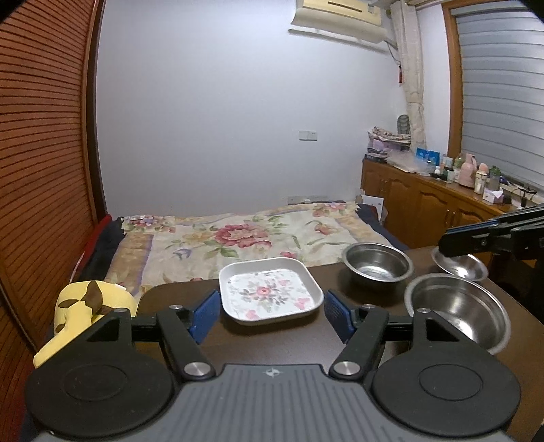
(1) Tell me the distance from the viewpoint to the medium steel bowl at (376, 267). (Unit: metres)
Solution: The medium steel bowl at (376, 267) appears at a camera distance of 0.46 metres.
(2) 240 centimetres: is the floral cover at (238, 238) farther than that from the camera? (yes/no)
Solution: No
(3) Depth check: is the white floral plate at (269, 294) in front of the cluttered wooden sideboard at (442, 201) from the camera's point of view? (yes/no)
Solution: Yes
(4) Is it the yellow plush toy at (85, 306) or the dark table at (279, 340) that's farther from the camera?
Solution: Ranking the yellow plush toy at (85, 306) and the dark table at (279, 340) by depth, the farther comes out as the yellow plush toy.
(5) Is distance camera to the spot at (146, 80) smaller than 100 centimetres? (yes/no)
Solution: No
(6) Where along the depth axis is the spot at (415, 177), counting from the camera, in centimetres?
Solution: Along the camera's viewing axis, the spot at (415, 177) is 162 centimetres out.
